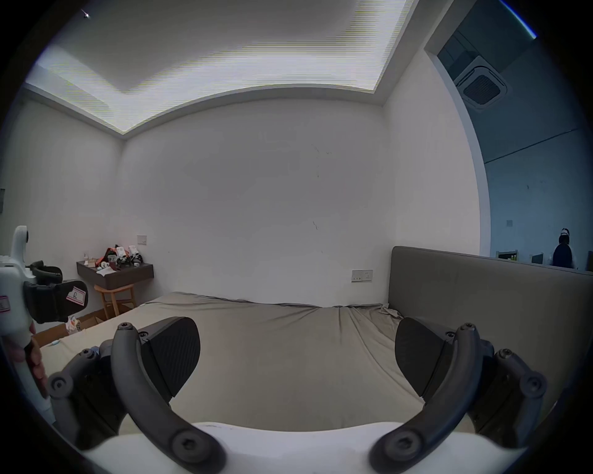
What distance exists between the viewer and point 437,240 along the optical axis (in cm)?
39.3

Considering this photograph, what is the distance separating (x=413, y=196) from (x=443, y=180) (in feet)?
0.489

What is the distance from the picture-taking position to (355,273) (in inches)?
24.84

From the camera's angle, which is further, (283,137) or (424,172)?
(283,137)

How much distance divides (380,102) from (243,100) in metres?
0.585

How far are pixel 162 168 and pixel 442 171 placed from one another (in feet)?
3.497

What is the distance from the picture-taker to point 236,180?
0.621m

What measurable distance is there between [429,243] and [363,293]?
0.318 meters

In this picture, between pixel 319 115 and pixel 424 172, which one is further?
pixel 319 115

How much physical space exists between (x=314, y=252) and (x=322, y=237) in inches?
2.35

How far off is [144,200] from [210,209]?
41.3cm

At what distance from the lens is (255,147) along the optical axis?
1.996 feet

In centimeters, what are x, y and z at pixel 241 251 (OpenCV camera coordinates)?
(-20.6, 5.1, 63.9)

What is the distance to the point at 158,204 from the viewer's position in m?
0.640

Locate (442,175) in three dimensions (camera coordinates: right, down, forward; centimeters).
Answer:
(39.5, -16.8, 34.7)

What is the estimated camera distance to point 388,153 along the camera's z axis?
1.942ft

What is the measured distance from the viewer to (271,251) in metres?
0.633

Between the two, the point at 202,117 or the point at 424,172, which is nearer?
the point at 424,172

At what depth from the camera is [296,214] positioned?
2.041 ft

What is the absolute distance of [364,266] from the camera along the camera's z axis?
2.060ft

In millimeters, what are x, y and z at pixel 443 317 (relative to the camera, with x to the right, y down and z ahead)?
(362, 198, 304)
